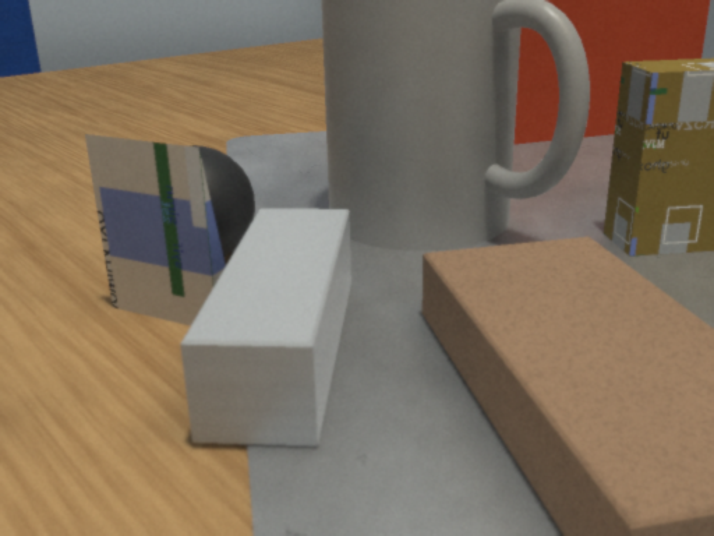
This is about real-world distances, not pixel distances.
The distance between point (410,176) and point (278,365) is 129 mm.
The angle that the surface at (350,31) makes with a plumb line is 0°.
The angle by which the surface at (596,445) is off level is 0°.
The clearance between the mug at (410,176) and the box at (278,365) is 37 mm.
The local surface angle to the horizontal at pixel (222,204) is 76°.
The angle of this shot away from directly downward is 67°.
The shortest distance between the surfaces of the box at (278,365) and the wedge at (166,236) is 5 mm.
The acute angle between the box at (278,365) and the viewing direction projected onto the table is 5°.
